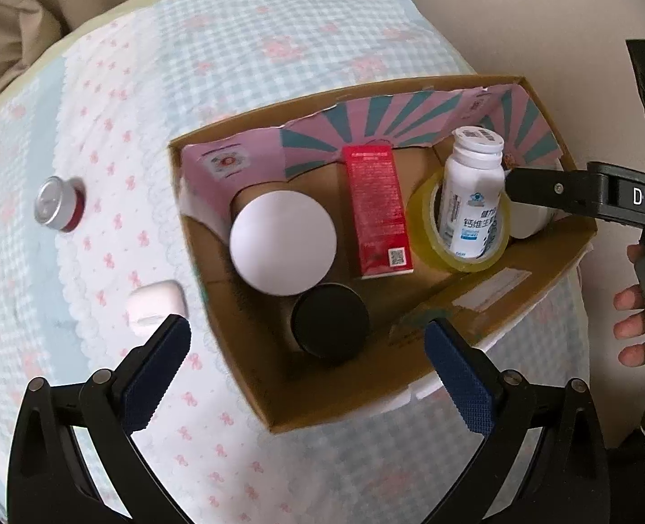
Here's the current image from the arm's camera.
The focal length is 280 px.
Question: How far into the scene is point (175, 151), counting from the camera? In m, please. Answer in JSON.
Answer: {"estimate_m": 0.130}

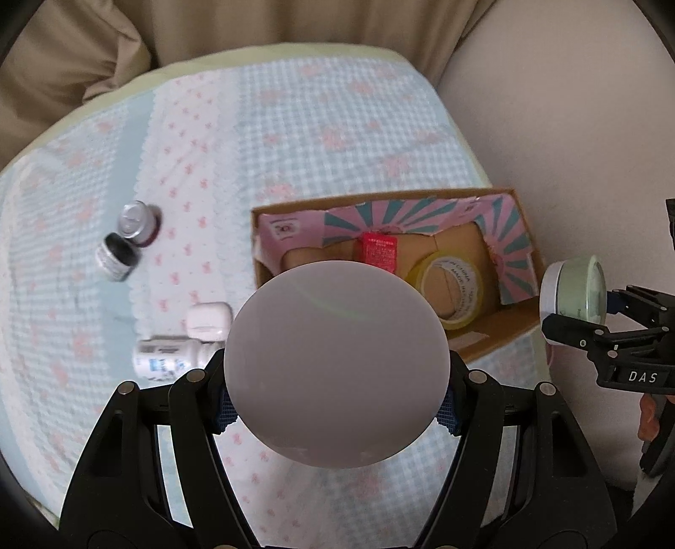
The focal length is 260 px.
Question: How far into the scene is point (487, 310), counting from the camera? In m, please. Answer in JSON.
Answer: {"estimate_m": 0.312}

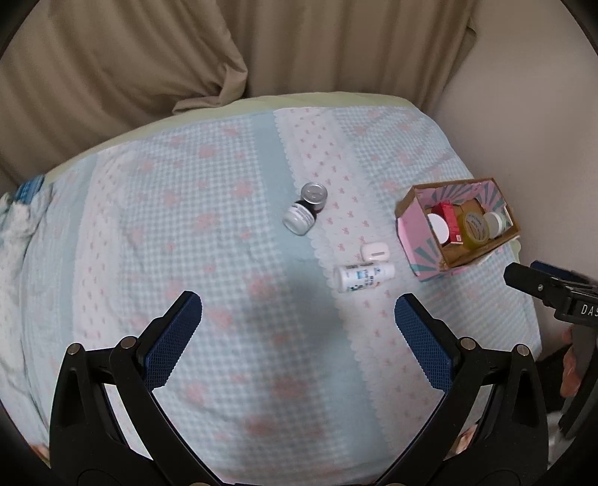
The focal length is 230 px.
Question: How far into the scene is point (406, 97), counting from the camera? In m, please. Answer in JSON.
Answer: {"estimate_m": 0.815}

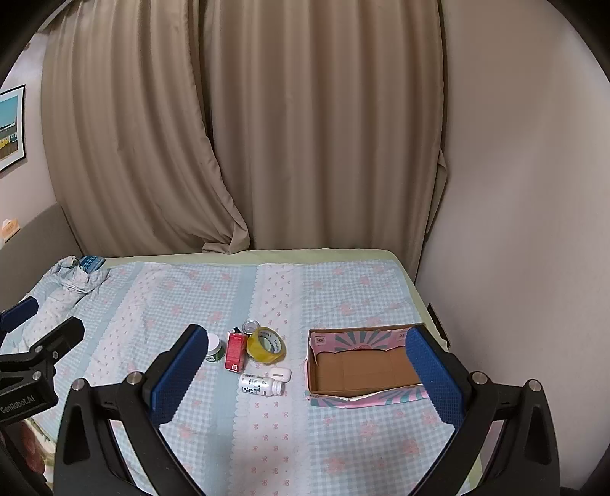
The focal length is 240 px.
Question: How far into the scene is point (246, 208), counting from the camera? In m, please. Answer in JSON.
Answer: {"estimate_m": 0.986}

